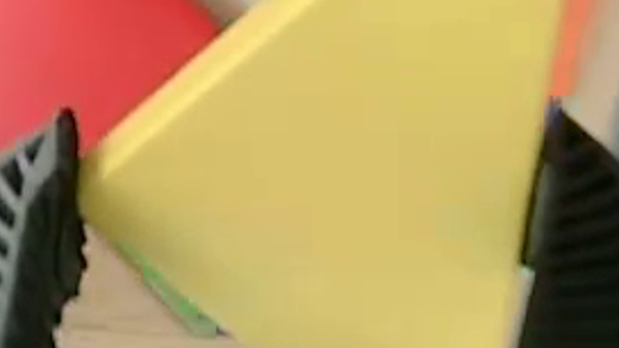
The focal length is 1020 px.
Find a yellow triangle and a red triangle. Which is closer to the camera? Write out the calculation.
Yellow triangle: pixel (324, 176), depth ≈ 10.8 cm
Red triangle: pixel (51, 10), depth ≈ 15.2 cm
Comparison: 10.8 < 15.2
Answer: yellow triangle
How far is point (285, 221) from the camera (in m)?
0.110
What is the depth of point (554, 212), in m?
0.102
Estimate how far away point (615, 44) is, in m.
0.162
